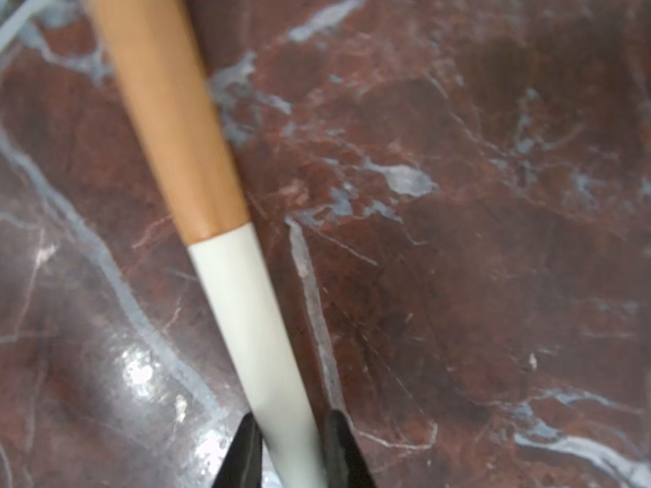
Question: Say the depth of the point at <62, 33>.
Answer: Somewhere near 3.0 inches.

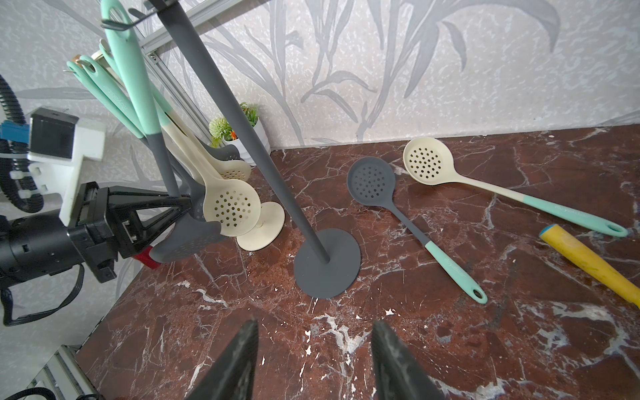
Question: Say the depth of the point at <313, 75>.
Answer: Somewhere near 22.8 inches.

